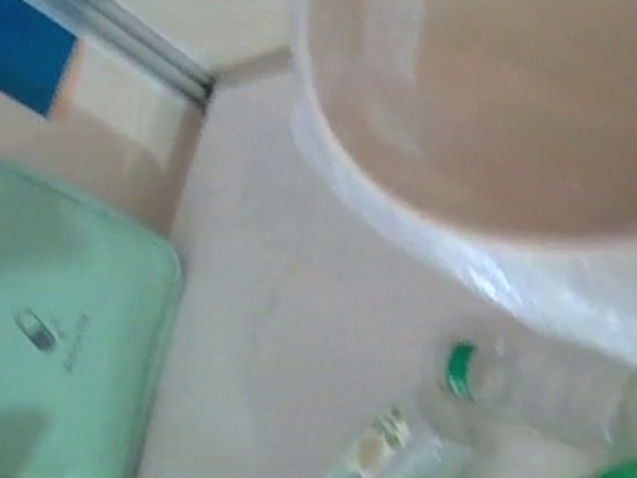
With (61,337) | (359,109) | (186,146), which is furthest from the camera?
(186,146)

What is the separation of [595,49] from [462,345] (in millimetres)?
198

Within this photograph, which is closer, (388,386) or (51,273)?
(388,386)

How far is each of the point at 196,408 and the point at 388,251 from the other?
0.229m

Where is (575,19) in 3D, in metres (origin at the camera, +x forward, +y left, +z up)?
(0.361, -0.117, 0.100)

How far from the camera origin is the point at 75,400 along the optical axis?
697 millimetres

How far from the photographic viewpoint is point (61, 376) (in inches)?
27.20

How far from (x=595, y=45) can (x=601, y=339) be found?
0.734 ft

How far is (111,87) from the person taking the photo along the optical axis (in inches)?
36.11

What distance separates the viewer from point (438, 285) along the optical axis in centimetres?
57.6

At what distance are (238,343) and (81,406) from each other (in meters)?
0.144

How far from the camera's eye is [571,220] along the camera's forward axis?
350 millimetres

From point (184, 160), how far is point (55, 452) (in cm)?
38.3

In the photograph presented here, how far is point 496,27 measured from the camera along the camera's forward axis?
33.5cm

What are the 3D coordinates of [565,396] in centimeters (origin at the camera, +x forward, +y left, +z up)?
(40.8, -13.2, -8.4)

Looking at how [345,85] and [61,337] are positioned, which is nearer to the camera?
[345,85]

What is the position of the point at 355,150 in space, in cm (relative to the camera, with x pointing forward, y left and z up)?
(22.9, -1.1, 2.5)

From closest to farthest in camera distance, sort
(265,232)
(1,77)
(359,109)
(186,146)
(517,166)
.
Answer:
1. (359,109)
2. (517,166)
3. (265,232)
4. (1,77)
5. (186,146)

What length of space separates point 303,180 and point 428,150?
46.5 cm

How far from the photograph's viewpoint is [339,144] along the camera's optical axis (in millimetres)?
225

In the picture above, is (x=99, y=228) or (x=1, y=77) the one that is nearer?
(x=99, y=228)

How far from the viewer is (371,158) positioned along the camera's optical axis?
231 mm

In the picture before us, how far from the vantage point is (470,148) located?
309mm
